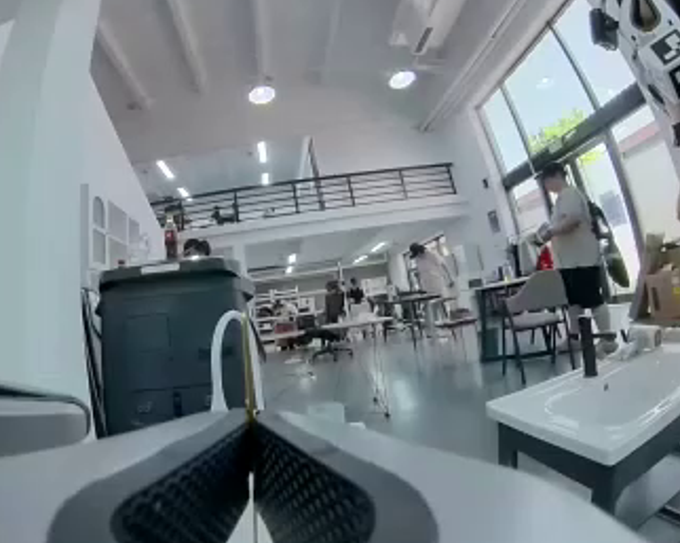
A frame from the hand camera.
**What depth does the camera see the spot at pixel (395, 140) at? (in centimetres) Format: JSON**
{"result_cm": 651.6}

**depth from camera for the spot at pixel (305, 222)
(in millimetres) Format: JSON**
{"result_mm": 6000}

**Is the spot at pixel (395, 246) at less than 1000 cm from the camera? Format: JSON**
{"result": true}

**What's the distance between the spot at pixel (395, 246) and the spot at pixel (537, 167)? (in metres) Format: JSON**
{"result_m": 3.008}

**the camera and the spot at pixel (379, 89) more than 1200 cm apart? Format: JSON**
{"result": false}

